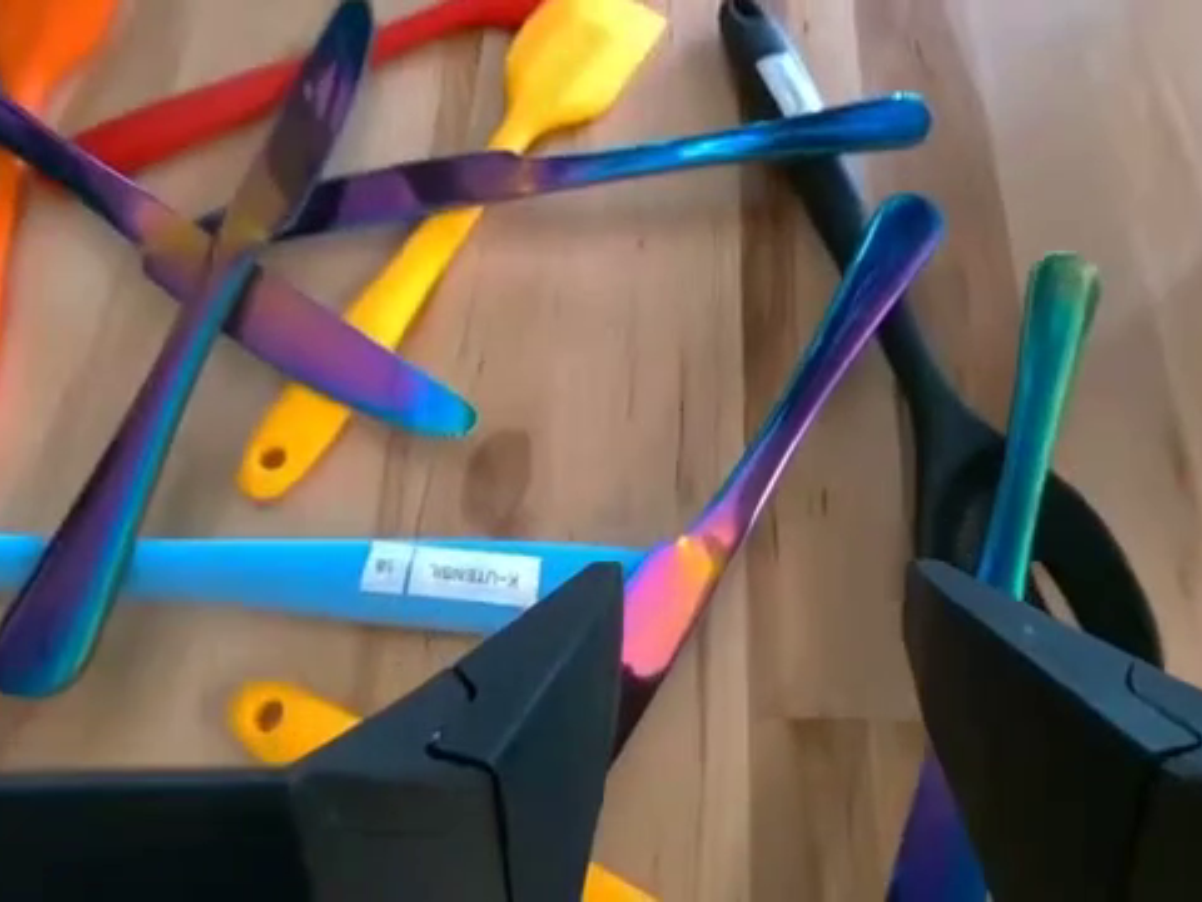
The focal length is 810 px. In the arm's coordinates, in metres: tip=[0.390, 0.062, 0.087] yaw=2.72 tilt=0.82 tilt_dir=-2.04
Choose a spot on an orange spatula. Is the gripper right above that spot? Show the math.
Orange spatula: pixel (51, 41)
Going straight down, the gripper lands at: (724, 703)
Gap right in the image ≈ -0.211 m
Gap up in the image ≈ 0.195 m
Image right, in the arm's axes = (cos(yaw), sin(yaw)) = (cos(2.72), sin(2.72)) = (-0.912, 0.409)
Image up, in the arm's axes = (-sin(yaw), cos(yaw)) = (-0.409, -0.912)
Move = gap right · image right + gap up · image up = -0.211 · (-0.912, 0.409) + 0.195 · (-0.409, -0.912) = (0.113, -0.264) m
Goal = tip + move = (0.390, 0.062) + (0.113, -0.264) = (0.503, -0.202) m
Length of the move = √(0.113² + (-0.264)²) = 0.287 m
Lined up (within 0.02 m)? 0.287 ≥ 0.02, so no
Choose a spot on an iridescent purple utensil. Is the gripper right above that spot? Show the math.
Iridescent purple utensil: pixel (46, 637)
Going straight down, the gripper lands at: (724, 703)
Gap right in the image ≈ -0.147 m
Gap up in the image ≈ 0.008 m
Image right, in the arm's axes = (cos(yaw), sin(yaw)) = (cos(2.72), sin(2.72)) = (-0.912, 0.409)
Image up, in the arm's axes = (-sin(yaw), cos(yaw)) = (-0.409, -0.912)
Move = gap right · image right + gap up · image up = -0.147 · (-0.912, 0.409) + 0.008 · (-0.409, -0.912) = (0.131, -0.067) m
Goal = tip + move = (0.390, 0.062) + (0.131, -0.067) = (0.521, -0.005) m
Length of the move = √(0.131² + (-0.067)²) = 0.147 m
Lined up (within 0.02 m)? 0.147 ≥ 0.02, so no
